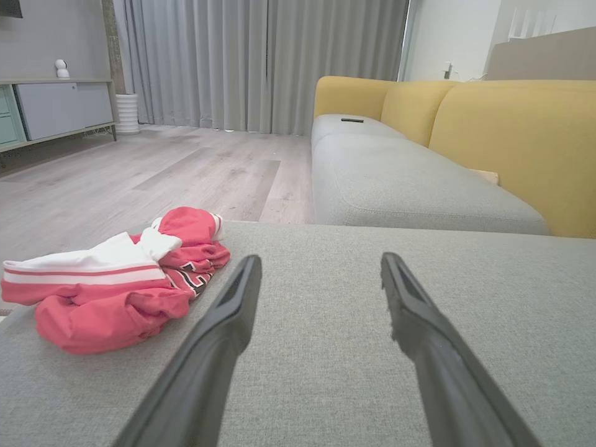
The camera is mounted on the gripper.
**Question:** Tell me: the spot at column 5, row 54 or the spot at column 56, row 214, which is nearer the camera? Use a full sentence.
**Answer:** Of the spot at column 5, row 54 and the spot at column 56, row 214, the shallower in depth is the spot at column 56, row 214.

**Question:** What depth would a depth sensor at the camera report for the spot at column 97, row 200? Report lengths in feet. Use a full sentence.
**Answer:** Looking through the camera, the spot at column 97, row 200 is about 5.0 ft away.

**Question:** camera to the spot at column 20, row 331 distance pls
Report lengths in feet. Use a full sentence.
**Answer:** The spot at column 20, row 331 lies at roughly 0.9 ft from the camera.

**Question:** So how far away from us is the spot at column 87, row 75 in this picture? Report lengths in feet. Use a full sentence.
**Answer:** The z-distance from the camera to the spot at column 87, row 75 is 9.6 ft.

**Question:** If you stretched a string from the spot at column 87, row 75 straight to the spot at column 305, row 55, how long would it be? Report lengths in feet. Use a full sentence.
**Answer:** The spot at column 87, row 75 and the spot at column 305, row 55 sit about 7.1 ft from each other.

